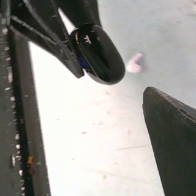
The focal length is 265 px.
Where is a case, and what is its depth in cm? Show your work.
Pixel: (99, 52)
Edges: (79, 26), (116, 82)
Size in the image = √((116 − 79)² + (82 − 26)²) = 67 px
Actual size ≈ 5.2 cm
Distance = focal length × actual size / size in the image = 265 × 5.2 / 67 = 20.6 cm
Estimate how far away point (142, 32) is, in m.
0.38
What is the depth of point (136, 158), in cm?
32.6
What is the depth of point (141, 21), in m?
0.38
